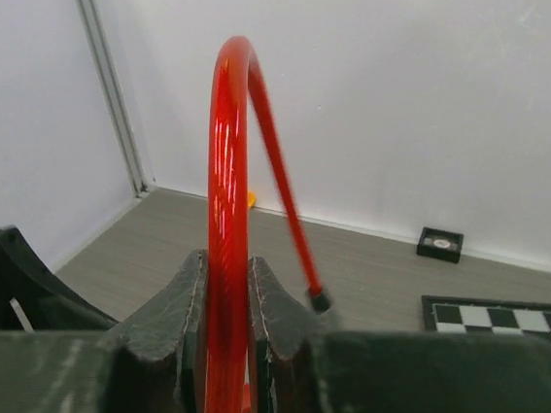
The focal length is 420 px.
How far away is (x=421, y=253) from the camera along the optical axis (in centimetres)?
76.7

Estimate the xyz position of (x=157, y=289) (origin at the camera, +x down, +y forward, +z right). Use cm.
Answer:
(14.8, 73.7, -21.2)

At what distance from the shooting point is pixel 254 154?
88.0 centimetres

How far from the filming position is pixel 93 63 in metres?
0.890

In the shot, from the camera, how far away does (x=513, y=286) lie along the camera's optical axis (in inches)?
27.30

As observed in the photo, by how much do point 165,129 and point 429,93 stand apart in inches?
22.02

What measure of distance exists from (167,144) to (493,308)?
722 millimetres

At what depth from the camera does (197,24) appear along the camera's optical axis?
77.5cm

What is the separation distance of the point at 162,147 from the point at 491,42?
68.3 cm

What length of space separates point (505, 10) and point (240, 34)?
0.405 m

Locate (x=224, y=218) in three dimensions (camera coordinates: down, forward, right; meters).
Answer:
(0.003, 0.120, -0.015)

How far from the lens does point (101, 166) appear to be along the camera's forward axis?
961 millimetres

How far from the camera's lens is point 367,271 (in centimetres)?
74.3

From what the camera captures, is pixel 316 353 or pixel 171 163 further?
pixel 171 163

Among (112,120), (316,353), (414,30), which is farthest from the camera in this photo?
(112,120)

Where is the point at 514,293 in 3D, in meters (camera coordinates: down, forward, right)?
(0.136, 0.680, 0.369)

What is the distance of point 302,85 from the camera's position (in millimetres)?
755

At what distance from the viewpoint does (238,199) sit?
0.121 metres

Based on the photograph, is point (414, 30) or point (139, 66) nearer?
point (414, 30)

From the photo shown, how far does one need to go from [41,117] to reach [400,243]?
0.736m

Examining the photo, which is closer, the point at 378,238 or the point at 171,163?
the point at 378,238

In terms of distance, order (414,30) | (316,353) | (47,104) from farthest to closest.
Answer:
(47,104) > (414,30) > (316,353)

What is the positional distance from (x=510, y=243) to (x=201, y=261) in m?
0.756
